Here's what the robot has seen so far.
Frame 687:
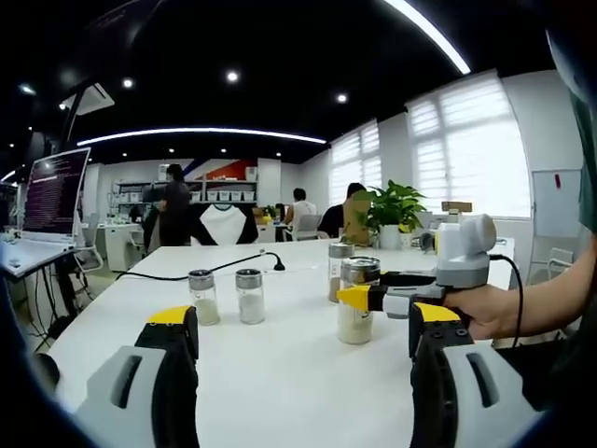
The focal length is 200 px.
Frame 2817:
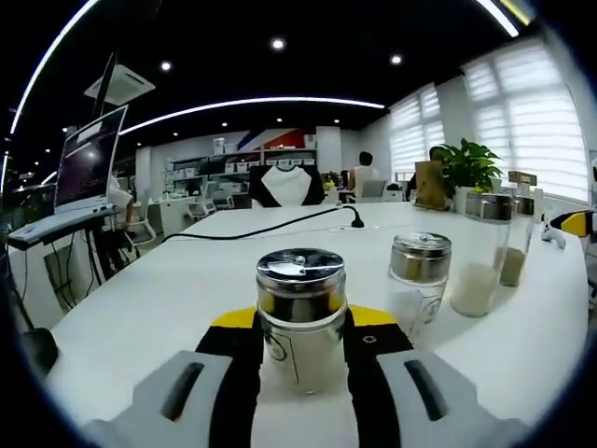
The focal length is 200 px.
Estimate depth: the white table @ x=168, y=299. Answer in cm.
18.5

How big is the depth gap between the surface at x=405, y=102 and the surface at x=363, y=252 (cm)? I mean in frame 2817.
270.7

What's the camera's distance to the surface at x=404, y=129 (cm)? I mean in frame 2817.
332.2

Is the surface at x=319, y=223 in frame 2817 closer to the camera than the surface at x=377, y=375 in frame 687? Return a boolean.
false

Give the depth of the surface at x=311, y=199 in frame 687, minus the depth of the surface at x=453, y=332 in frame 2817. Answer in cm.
529.9

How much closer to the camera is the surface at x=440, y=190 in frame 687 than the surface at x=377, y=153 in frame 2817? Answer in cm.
250.5

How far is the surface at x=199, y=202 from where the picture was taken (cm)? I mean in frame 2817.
293.1

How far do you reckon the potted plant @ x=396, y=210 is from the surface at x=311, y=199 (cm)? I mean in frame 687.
458.4

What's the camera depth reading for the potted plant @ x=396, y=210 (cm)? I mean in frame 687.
87.2

